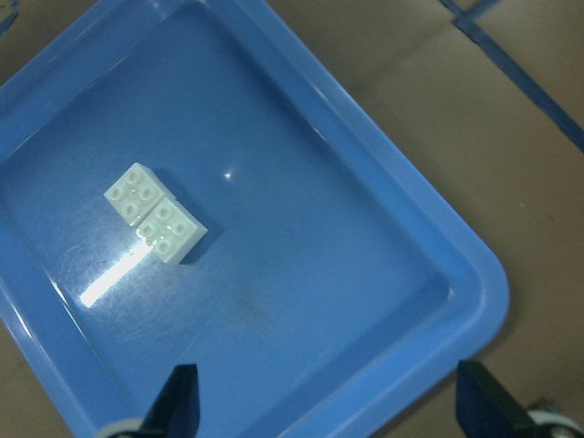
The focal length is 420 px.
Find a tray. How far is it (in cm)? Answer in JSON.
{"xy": [335, 287], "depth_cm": 28.1}
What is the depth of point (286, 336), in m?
0.284
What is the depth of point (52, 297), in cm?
31.3
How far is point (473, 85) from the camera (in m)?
0.282
